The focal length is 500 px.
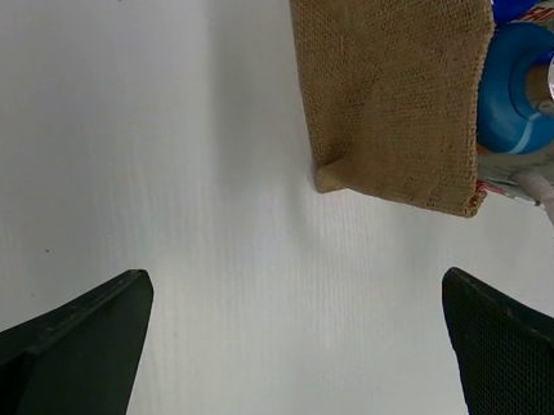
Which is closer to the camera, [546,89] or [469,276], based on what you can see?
[469,276]

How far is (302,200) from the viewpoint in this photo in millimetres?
325

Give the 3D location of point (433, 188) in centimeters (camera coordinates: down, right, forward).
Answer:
(-0.8, 6.6, 20.9)

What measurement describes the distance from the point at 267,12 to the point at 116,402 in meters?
0.252

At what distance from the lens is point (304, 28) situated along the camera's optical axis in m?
0.305

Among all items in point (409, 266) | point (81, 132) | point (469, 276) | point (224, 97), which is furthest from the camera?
point (409, 266)

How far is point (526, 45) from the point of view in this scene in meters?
0.202

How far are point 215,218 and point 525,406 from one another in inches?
9.24

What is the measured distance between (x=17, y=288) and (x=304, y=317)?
0.174m

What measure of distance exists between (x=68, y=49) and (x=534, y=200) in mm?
247

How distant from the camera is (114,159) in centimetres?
29.0

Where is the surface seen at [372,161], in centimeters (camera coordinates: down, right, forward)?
(-2.5, 5.2, 27.4)

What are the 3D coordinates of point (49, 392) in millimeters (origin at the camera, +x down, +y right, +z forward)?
(34, -41, 91)

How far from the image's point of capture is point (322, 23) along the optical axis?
0.296m

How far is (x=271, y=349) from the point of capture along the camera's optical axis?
0.328 metres

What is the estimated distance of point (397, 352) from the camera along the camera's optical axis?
357 mm

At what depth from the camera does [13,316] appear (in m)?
0.282

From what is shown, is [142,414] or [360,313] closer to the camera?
[142,414]

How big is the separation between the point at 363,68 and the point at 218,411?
0.750 feet

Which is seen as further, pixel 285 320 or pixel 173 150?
pixel 285 320

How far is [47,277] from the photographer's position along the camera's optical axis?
28.5cm

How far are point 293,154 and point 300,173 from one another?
0.013 metres

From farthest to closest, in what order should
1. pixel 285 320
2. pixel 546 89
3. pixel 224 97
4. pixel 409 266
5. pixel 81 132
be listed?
1. pixel 409 266
2. pixel 285 320
3. pixel 224 97
4. pixel 81 132
5. pixel 546 89
